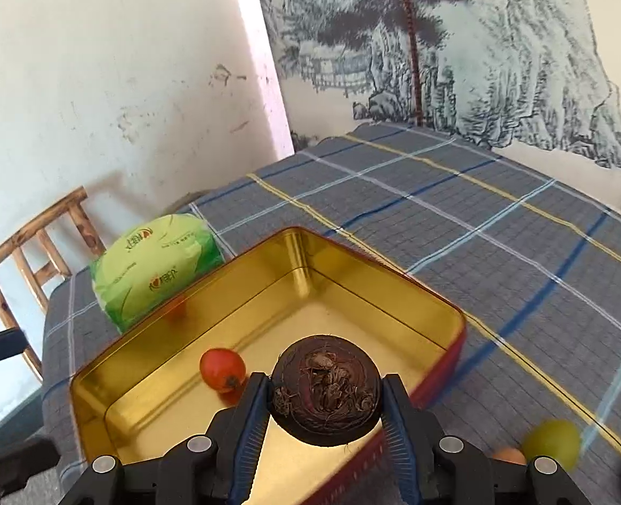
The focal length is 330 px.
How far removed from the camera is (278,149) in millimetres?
1147

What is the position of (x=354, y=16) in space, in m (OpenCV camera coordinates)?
(0.095, -0.561, 0.620)

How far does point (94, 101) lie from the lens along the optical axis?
2.329ft

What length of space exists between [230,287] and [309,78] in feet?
2.582

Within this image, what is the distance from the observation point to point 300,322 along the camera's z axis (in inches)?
10.31

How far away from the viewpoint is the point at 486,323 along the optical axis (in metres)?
0.226

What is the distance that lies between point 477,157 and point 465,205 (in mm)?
180

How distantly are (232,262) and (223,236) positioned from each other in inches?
5.62

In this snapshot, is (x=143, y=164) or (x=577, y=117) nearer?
(x=577, y=117)

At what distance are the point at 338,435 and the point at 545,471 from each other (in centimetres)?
6.7

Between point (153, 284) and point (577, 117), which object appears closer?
point (153, 284)

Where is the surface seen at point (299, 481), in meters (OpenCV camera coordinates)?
(-0.008, 0.134, 0.160)

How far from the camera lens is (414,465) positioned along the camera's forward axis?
65 millimetres

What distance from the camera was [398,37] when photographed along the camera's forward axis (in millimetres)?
586

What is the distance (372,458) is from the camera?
150 mm

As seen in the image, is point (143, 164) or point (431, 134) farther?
point (143, 164)

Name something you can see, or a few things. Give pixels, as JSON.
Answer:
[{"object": "scuffed white wall", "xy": [82, 67]}]

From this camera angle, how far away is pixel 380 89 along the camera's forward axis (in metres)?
0.709
